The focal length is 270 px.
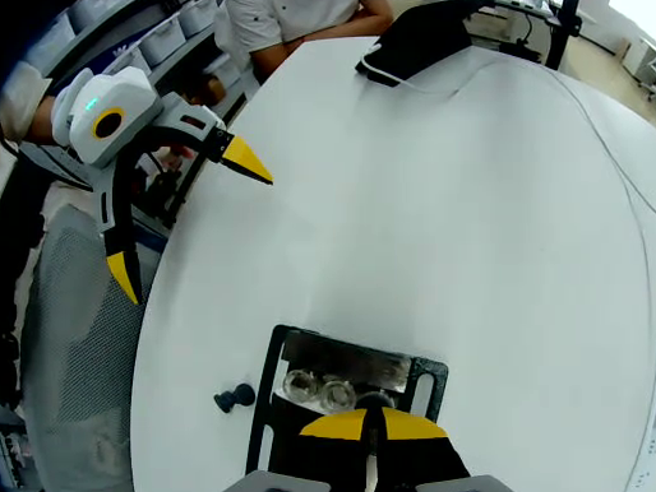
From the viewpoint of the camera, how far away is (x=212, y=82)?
4.690 ft

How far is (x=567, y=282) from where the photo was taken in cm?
16.2

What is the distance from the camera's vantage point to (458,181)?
0.225m

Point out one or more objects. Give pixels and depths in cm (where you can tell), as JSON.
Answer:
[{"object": "black vise", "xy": [340, 342], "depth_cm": 15.9}, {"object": "mesh chair", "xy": [77, 342]}]

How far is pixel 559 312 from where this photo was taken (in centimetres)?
15.5

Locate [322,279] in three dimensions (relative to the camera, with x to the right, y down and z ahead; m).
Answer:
(-0.005, 0.027, 0.218)

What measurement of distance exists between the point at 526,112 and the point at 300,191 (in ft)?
0.972

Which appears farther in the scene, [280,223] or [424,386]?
[280,223]

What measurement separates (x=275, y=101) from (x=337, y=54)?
15.2 cm

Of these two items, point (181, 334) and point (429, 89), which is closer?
point (181, 334)

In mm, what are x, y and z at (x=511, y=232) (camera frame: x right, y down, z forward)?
(155, -16, 193)

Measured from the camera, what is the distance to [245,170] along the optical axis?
201 millimetres

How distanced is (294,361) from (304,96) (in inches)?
13.14

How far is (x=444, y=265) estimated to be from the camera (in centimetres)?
19.7

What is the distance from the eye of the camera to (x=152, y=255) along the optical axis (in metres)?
0.283

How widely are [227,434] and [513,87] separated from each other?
21.01 inches

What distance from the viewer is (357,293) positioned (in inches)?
8.11

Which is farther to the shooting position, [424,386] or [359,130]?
[359,130]
